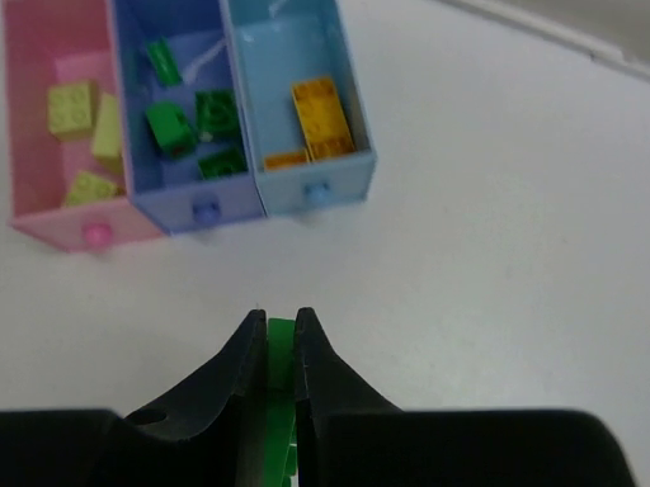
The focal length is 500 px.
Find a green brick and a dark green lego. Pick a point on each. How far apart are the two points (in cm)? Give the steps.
Green brick: pixel (160, 53), depth ~ 37.9 cm
Dark green lego: pixel (216, 108), depth ~ 35.5 cm
Gap in the image plane ~ 6.8 cm
Depth gap = 37.9 - 35.5 = 2.4 cm
Total distance = sqrt(gap in the image plane**2 + depth gap**2) = sqrt(6.8**2 + 2.4**2) = 7.2 cm
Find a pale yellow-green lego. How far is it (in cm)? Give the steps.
Pixel: (106, 145)
Edge pixels: (104, 93), (107, 169)
Apparent size = sqrt((107 - 104)**2 + (169 - 93)**2) = 76 px
Actual size ~ 5.4 cm
Depth = focal length * actual size / apparent size = 500 * 5.4 / 76 = 35.5 cm
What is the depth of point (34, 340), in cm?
35.1
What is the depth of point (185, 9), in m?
0.37
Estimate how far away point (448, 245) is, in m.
0.36
